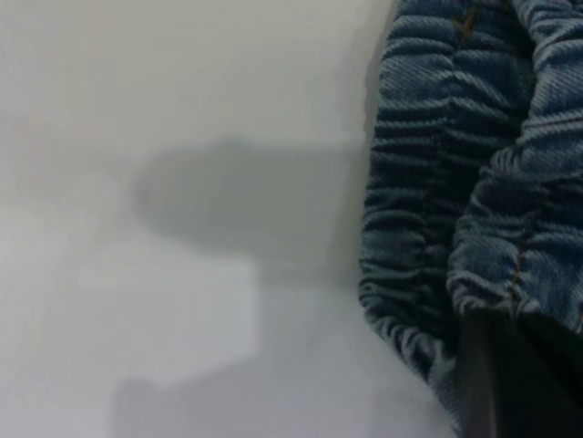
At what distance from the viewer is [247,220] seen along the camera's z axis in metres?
0.178

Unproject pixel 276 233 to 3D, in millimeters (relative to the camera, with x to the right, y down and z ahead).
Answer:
(-7, 2, 178)

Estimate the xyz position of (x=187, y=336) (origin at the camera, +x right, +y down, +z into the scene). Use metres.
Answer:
(-0.035, 0.035, 0.179)

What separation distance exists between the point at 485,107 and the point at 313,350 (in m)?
0.089

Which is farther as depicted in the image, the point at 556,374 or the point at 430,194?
the point at 430,194

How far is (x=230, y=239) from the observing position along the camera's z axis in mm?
178

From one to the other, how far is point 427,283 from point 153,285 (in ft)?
0.281

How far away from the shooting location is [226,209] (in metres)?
0.178

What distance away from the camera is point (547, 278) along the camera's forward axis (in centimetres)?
14.2

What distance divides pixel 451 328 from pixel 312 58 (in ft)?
0.302

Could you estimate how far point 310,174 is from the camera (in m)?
0.178

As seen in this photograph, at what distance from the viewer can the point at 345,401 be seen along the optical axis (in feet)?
0.590

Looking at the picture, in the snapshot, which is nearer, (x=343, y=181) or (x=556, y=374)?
(x=556, y=374)

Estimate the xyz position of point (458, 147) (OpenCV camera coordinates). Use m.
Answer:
(0.044, -0.022, 0.154)

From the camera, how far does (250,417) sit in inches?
7.05

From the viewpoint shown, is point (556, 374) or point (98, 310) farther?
point (98, 310)

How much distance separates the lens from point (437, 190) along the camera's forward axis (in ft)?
0.516

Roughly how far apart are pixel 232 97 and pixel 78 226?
64 millimetres

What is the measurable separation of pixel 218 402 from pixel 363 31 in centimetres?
12.6

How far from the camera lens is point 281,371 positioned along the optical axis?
0.179 m

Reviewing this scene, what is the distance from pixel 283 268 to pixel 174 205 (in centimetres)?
4.0
